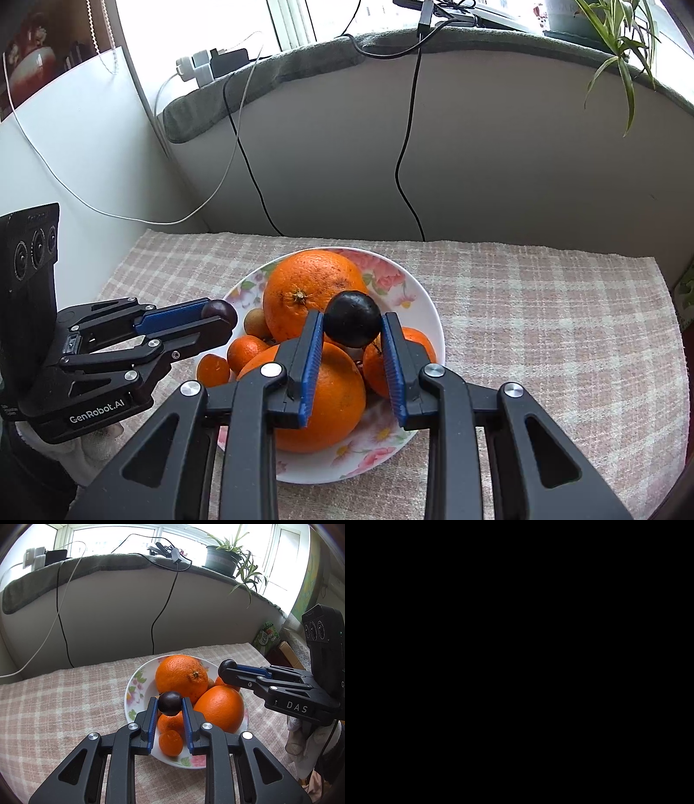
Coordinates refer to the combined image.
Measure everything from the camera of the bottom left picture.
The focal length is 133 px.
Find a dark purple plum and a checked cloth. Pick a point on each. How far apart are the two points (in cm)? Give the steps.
Dark purple plum: pixel (169, 707), depth ~ 11.3 cm
Checked cloth: pixel (64, 707), depth ~ 14.6 cm
Gap in the image plane ~ 16.1 cm
Depth gap = 14.6 - 11.3 = 3.3 cm
Distance = sqrt(gap in the image plane**2 + depth gap**2) = sqrt(16.1**2 + 3.3**2) = 16.4 cm
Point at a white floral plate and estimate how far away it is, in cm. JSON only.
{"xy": [133, 683], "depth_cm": 17.3}
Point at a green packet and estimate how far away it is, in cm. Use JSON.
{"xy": [266, 636], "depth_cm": 64.1}
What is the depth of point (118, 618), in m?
0.302
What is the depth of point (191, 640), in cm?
48.1
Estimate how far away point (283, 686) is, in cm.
8.8
